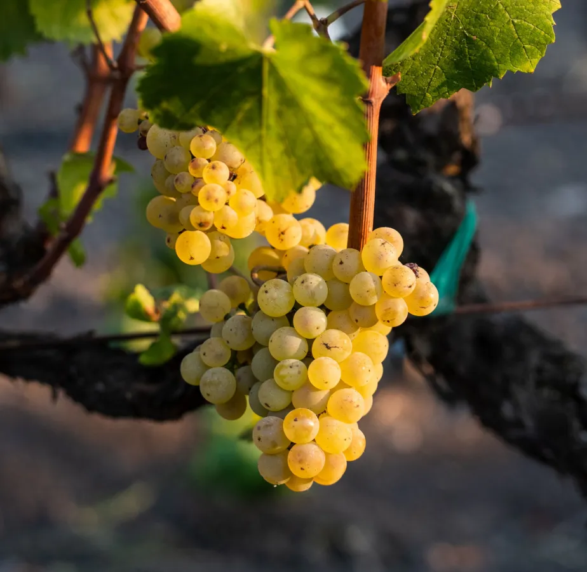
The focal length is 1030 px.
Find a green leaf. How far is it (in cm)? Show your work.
Pixel: (141, 304)
Endpoints: (134, 286), (147, 321)
Apparent span = sqrt((147 - 134)**2 + (321 - 286)**2) = 37 px
True span ~ 1.8 cm
Distance from the camera = focal length * true span / apparent span = 1030 * 1.8 / 37 = 50.1 cm
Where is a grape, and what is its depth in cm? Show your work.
Pixel: (270, 435)
Endpoints: (262, 419), (278, 452)
Apparent span = sqrt((278 - 262)**2 + (452 - 419)**2) = 37 px
True span ~ 1.2 cm
Distance from the camera = focal length * true span / apparent span = 1030 * 1.2 / 37 = 33.4 cm
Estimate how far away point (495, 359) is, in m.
0.60
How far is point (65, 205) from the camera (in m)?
0.56
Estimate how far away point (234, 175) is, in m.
0.35
